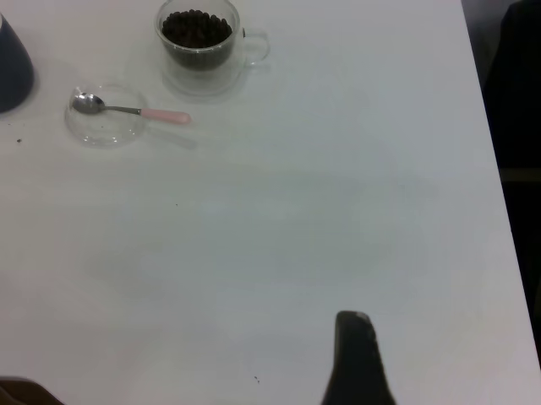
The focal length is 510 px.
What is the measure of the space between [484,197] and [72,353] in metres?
0.42

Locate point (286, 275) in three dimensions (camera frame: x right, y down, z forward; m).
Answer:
(0.019, 0.065, 0.486)

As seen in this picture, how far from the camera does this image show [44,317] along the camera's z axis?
1.497ft

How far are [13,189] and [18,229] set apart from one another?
1.82 inches

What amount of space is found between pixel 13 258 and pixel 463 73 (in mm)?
529

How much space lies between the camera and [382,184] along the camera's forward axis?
53.8 centimetres

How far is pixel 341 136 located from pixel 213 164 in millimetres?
145

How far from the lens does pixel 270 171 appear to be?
0.54 m

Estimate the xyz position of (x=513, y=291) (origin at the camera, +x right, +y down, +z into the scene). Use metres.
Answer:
(0.233, 0.080, 0.490)

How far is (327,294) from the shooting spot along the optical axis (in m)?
0.48

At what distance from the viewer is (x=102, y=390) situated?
431 mm

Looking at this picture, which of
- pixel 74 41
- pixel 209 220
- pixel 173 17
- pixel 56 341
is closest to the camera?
pixel 56 341

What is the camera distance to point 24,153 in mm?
533

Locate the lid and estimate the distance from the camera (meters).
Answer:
[106,131], 0.550 meters

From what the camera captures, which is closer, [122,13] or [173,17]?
[173,17]

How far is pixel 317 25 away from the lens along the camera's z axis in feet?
2.10

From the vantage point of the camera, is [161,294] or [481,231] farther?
[481,231]

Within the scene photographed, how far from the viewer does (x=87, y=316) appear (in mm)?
459
